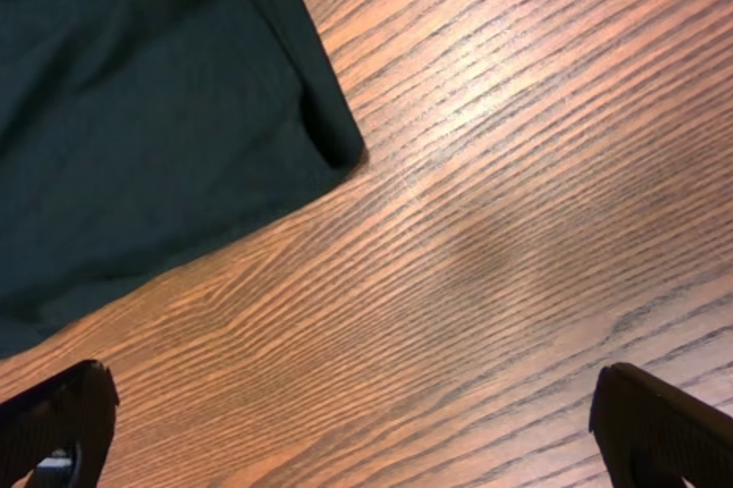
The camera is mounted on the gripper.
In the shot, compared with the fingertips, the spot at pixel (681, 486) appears lower.
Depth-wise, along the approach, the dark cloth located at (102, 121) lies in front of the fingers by 0.20m.
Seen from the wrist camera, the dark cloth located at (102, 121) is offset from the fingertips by 0.14m left.
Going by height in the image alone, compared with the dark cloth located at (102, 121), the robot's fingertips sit lower.
